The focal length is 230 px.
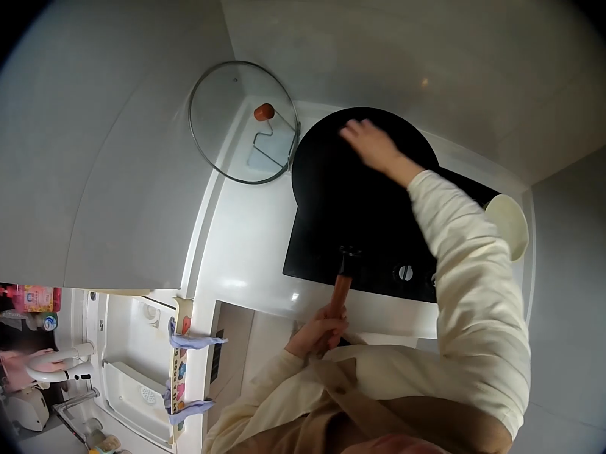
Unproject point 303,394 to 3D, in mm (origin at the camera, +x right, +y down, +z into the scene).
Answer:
(-2, 243, 276)

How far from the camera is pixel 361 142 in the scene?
40.9 cm

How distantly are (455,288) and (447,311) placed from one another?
0.114ft

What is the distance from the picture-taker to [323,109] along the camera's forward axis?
65.2cm

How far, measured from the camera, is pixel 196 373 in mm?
495

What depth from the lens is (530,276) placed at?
0.531 meters

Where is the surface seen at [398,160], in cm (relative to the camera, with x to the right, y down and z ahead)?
(16.9, -12.2, 38.2)

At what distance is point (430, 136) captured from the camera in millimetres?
585

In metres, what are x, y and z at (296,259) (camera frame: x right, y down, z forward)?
(-0.017, 0.078, 0.561)

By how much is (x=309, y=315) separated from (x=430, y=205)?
1.195ft

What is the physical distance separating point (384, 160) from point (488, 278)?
0.264 meters

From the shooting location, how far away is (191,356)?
51.5 cm

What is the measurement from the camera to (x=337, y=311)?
16.96 inches

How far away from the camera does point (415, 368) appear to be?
24.5 cm

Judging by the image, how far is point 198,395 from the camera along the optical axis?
477 mm
